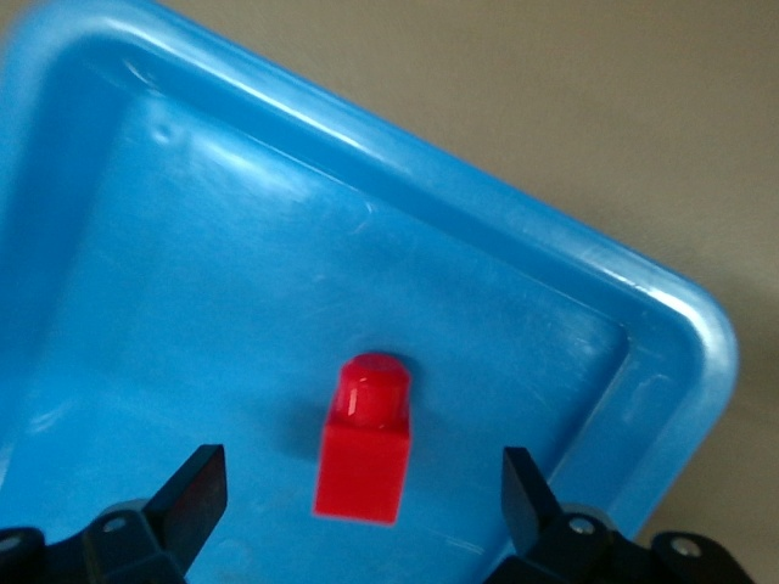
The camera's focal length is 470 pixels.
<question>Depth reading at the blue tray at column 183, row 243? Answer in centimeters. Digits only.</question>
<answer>18.1</answer>
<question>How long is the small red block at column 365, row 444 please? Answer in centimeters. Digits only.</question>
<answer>6.2</answer>
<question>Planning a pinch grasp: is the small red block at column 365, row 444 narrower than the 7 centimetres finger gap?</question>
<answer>Yes.</answer>
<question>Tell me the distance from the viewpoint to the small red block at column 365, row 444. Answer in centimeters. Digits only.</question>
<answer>16.7</answer>
